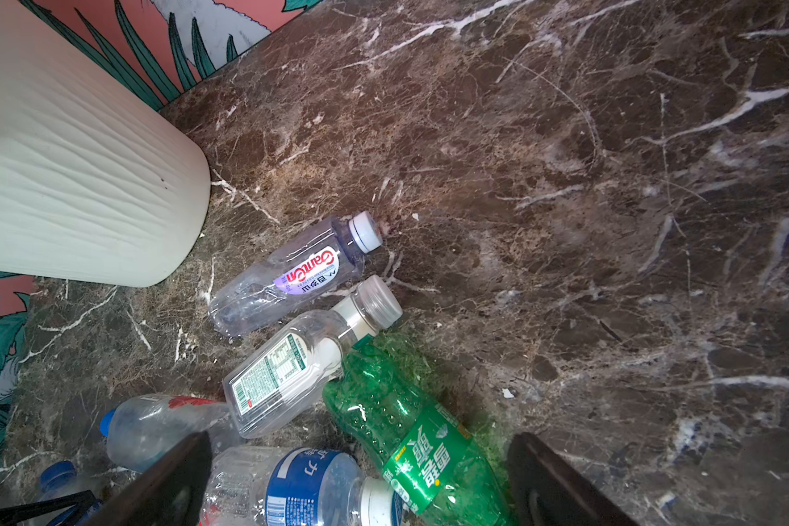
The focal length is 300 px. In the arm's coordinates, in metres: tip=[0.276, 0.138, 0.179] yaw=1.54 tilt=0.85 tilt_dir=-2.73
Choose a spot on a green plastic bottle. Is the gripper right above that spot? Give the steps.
Green plastic bottle: at (415, 431)
Spot straight below the gripper: (436, 406)
Error right in the picture ~ -0.011 m
Error up in the picture ~ -0.013 m
Picture right, in the arm's axes = (cos(yaw), sin(yaw)) = (cos(1.54), sin(1.54)) = (0.031, 1.000)
Picture up, in the arm's axes = (-sin(yaw), cos(yaw)) = (-1.000, 0.031)
Move = error right * picture right + error up * picture up = -0.011 * (0.031, 1.000) + (-0.013) * (-1.000, 0.031) = (0.013, -0.011) m
Target = tip + move = (0.276, 0.138) + (0.013, -0.011) = (0.289, 0.127) m
Length of the move = sqrt(0.013**2 + (-0.011)**2) = 0.017 m
Lined up (within 0.02 m)? 0.017 < 0.02, so yes
